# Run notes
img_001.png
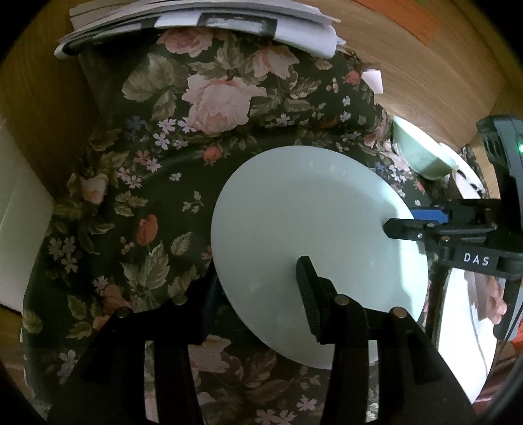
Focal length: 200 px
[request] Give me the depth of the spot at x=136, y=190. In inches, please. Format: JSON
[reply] {"value_in": 5.7}
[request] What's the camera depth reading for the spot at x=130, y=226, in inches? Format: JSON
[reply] {"value_in": 5.1}
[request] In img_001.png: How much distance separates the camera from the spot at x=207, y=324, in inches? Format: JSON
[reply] {"value_in": 2.8}
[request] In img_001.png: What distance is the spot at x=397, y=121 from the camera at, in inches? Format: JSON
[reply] {"value_in": 10.5}
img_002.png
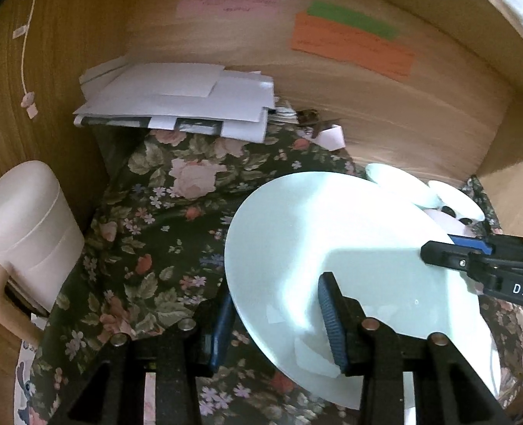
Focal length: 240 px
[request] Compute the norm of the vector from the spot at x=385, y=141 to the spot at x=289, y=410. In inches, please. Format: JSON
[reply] {"value_in": 17.3}
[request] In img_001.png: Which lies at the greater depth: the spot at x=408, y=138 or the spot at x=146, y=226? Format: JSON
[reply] {"value": "spot at x=408, y=138"}
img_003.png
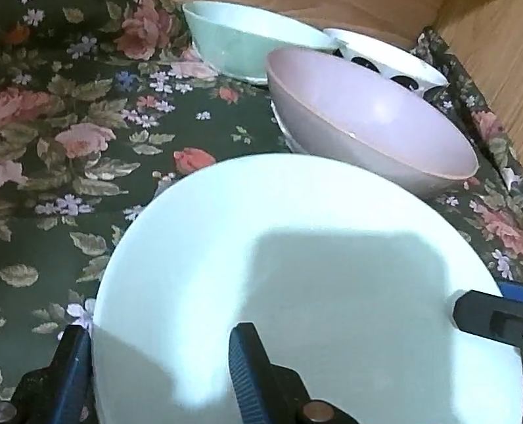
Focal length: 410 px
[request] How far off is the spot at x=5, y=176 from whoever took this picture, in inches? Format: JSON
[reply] {"value_in": 7.3}
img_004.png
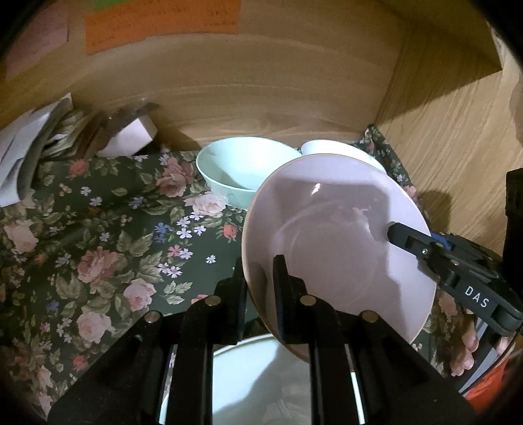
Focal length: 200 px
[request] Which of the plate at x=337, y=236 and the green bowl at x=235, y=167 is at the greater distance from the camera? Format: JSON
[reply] {"value": "green bowl"}
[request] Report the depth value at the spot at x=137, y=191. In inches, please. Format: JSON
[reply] {"value_in": 7.9}
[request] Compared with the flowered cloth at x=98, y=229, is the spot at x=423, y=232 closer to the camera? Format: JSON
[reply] {"value": true}
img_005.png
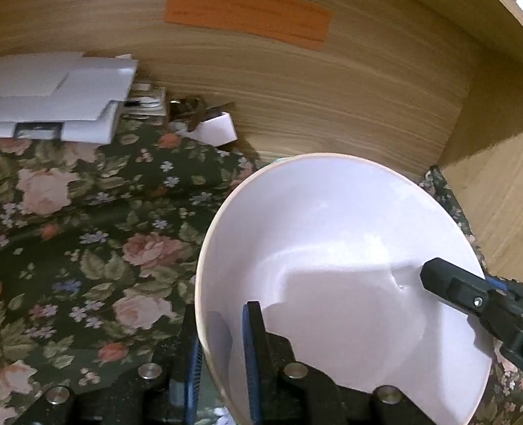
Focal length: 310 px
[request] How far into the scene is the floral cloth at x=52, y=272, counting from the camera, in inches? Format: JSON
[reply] {"value_in": 8.8}
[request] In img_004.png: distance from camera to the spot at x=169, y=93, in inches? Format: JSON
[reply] {"value_in": 8.7}
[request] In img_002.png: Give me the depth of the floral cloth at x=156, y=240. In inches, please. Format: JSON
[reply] {"value_in": 9.8}
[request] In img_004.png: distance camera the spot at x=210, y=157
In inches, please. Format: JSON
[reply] {"value_in": 10.6}
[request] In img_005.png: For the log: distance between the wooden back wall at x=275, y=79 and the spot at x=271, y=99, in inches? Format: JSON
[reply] {"value_in": 1.1}
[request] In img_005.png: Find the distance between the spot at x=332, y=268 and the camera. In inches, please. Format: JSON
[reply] {"value_in": 6.7}
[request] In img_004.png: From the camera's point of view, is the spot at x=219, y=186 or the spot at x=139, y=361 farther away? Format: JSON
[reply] {"value": "spot at x=219, y=186"}
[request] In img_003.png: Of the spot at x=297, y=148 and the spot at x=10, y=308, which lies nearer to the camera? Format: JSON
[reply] {"value": "spot at x=10, y=308"}
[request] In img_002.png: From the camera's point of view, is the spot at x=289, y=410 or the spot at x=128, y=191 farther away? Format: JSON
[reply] {"value": "spot at x=128, y=191"}
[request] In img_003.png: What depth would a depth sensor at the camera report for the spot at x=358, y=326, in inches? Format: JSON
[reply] {"value_in": 6.6}
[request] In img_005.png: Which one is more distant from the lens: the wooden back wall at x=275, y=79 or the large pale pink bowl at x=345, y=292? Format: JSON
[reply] {"value": "wooden back wall"}
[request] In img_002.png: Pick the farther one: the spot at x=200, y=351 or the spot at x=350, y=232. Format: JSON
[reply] {"value": "spot at x=350, y=232"}
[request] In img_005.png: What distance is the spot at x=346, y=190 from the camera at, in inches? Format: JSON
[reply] {"value_in": 6.5}
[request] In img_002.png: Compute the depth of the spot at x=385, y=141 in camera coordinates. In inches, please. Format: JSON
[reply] {"value_in": 15.3}
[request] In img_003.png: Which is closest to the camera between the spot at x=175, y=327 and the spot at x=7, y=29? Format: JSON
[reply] {"value": "spot at x=175, y=327"}
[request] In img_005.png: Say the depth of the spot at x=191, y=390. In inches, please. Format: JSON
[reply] {"value_in": 2.7}
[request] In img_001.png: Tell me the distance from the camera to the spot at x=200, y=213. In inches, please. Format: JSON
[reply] {"value_in": 5.6}
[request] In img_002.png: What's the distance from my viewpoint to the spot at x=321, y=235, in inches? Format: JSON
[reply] {"value_in": 6.1}
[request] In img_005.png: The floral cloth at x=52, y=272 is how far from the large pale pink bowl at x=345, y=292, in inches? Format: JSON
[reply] {"value_in": 9.5}
